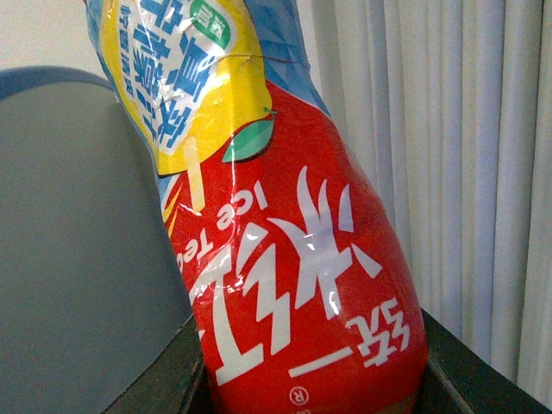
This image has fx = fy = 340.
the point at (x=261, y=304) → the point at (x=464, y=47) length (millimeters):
399
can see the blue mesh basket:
no
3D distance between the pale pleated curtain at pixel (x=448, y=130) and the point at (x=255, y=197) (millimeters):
407
